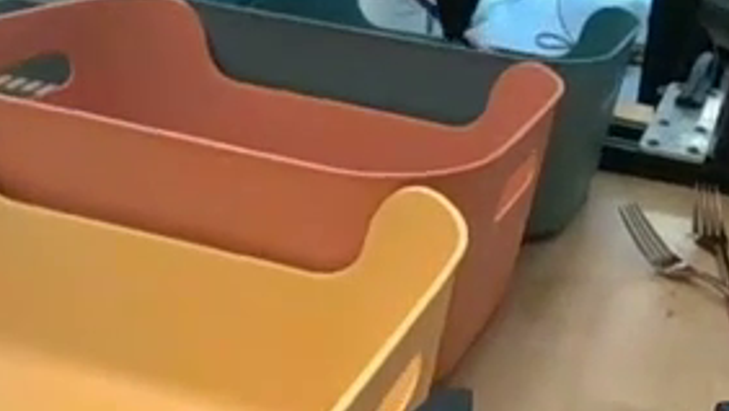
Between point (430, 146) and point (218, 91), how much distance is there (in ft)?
0.441

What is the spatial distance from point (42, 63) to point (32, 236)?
5.38 inches

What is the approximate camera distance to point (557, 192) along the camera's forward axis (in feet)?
1.637

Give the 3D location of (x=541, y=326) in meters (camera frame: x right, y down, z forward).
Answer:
(0.092, 0.063, 0.426)

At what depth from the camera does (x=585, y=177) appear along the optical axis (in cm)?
51.8

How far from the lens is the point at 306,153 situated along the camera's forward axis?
51.7cm

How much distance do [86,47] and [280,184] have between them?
23.1 cm

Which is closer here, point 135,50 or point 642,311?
point 642,311

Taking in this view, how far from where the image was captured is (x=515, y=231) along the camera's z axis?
0.401 m

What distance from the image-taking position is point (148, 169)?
34.4 centimetres

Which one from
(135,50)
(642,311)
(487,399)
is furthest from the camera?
(135,50)

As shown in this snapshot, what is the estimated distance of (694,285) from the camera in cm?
46.5

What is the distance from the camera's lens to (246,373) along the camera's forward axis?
0.351 m

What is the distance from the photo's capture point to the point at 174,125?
0.540 meters

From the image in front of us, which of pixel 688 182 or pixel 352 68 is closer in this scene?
pixel 352 68

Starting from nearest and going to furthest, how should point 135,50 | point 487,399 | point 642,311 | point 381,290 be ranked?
point 381,290
point 487,399
point 642,311
point 135,50

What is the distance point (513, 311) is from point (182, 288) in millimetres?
174

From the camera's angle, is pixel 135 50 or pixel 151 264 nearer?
pixel 151 264

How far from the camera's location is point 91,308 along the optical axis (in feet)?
1.234

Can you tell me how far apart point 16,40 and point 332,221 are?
0.774 ft

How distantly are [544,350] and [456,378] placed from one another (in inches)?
2.00

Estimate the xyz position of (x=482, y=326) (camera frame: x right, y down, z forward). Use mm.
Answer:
(58, 59, 405)

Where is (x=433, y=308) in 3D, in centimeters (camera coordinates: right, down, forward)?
(1.9, 2.9, 23.3)
